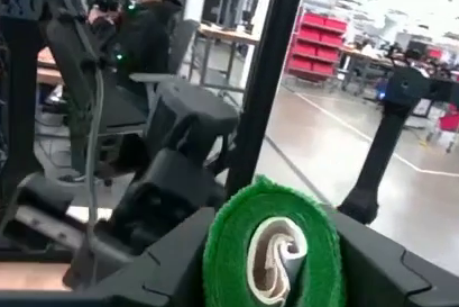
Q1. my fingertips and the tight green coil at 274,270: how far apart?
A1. 1.1 inches

